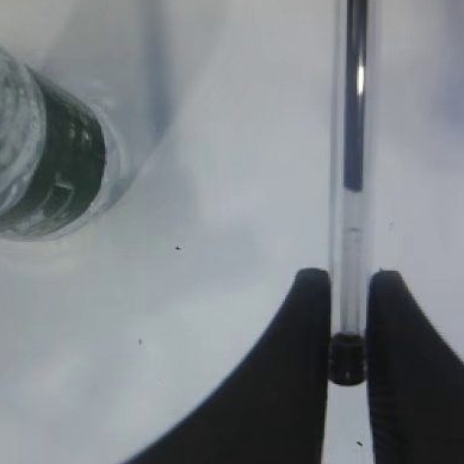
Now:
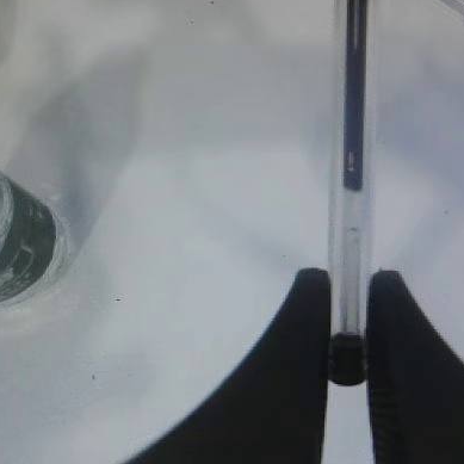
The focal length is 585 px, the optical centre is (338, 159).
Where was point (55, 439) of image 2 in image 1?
[88, 409]
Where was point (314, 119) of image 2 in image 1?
[455, 42]
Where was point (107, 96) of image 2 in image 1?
out of view
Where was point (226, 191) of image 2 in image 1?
[327, 125]
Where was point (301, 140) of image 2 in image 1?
[433, 68]
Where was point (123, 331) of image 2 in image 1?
[181, 287]
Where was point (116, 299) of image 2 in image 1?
[176, 246]
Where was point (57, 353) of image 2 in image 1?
[99, 303]
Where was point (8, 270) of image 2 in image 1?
[38, 212]
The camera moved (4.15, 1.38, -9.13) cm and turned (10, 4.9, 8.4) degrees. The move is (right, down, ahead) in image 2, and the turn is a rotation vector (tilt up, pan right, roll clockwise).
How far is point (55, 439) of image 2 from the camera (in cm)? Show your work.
Same point in image 1: (88, 409)
Lens distortion: small
With the camera's turn undone = (88, 409) rotated by (-10, -4.9, -8.4) degrees = (50, 600)
Parallax in y = 600 − 439 = 161 px
Pixels from centre = 600 − 159 = 441 px
Depth = (focal length × move down − pixels from centre × move ahead) ÷ parallax = (585 × 1.38 − 441 × (-9.13)) ÷ 161 = (807.3 − (-4026.33)) ÷ 161 = 4833.63 ÷ 161 = 30.0 cm
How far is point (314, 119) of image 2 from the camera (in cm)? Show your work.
Same point in image 1: (455, 42)
Lens distortion: small
With the camera's turn undone = (455, 42) rotated by (-10, -4.9, -8.4) degrees = (392, 134)
Parallax in x = 392 − 314 = 78 px
Pixels from centre = 392 − 338 = 54 px
Depth = (focal length × move right − pixels from centre × move ahead) ÷ parallax = (585 × 4.15 − 54 × (-9.13)) ÷ 78 = (2427.75 − (-493.02)) ÷ 78 = 2920.77 ÷ 78 = 37.4 cm
